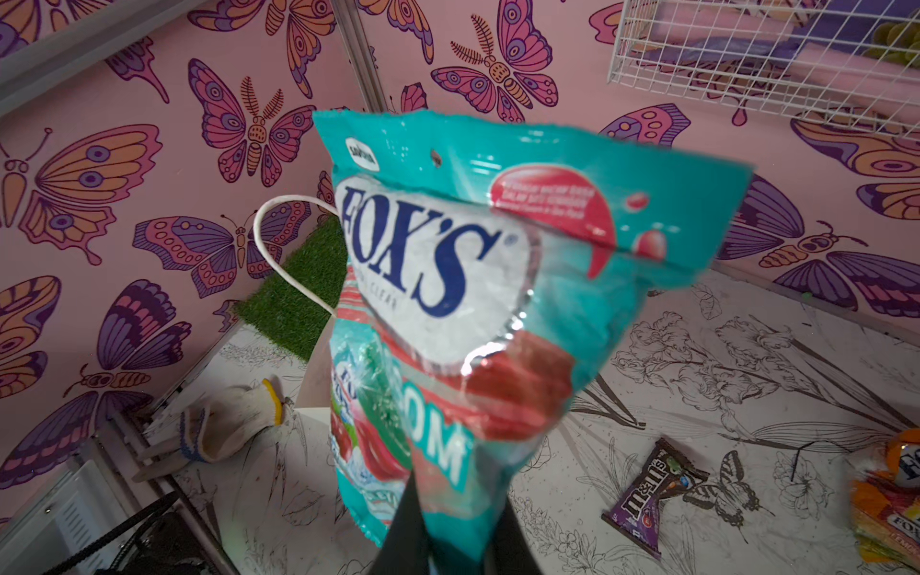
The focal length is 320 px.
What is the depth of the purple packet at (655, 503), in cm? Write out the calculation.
Physical size ≈ 11.1 cm
Edge pixels: (629, 538), (688, 460)
Size in pixels = √((688 − 629)² + (538 − 460)²) = 98 px
Depth = focal length × physical size ÷ size in pixels = 320 × 11.1 ÷ 98 = 36.2 cm
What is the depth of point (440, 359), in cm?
6.5
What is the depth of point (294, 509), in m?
0.445
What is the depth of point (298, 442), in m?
0.489
